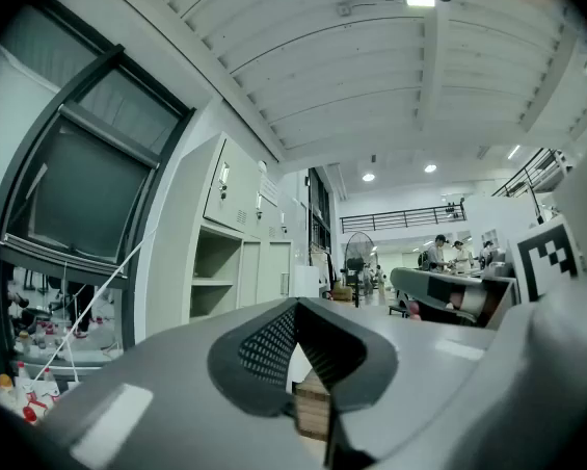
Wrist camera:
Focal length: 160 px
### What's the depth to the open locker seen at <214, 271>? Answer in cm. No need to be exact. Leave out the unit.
83

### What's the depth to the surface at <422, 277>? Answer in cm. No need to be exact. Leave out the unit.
12

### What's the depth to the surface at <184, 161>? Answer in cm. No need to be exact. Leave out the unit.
76

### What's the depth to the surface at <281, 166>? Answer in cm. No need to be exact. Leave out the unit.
208

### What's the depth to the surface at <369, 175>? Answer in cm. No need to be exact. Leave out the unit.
544

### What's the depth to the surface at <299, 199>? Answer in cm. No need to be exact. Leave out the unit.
275

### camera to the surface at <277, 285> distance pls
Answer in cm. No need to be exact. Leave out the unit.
70

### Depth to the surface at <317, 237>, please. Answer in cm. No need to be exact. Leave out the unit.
472

